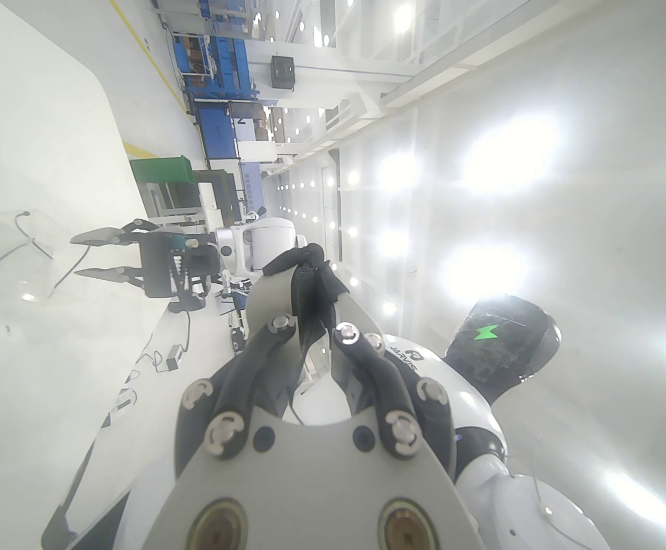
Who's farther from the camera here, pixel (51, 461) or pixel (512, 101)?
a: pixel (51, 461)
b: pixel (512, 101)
b: pixel (512, 101)
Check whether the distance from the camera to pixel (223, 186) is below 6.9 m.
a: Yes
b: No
a: Yes
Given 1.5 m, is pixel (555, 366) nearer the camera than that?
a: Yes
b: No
b: No
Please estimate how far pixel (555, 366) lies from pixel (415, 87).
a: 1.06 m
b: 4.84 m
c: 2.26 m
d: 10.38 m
b: 4.84 m
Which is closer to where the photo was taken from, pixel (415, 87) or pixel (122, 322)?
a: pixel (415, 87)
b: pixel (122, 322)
b: pixel (122, 322)
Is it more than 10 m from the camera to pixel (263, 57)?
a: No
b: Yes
a: No
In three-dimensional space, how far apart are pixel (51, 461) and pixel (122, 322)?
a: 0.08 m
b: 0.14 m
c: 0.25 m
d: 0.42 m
c: 0.25 m
